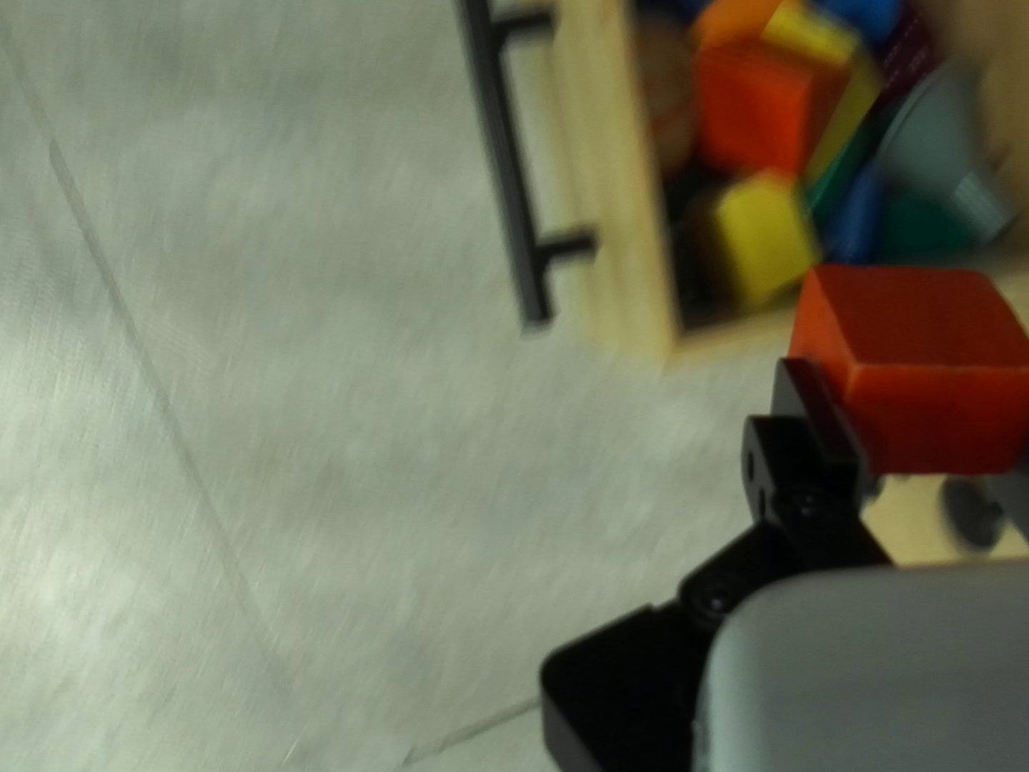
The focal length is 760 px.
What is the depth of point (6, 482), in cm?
32.0
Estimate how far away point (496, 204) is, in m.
0.35
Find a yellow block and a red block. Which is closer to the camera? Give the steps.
Yellow block: at (765, 234), depth: about 31.1 cm
Red block: at (917, 344), depth: about 14.3 cm
Compare the depths: 14.3 < 31.1
Answer: red block
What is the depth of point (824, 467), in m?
0.12
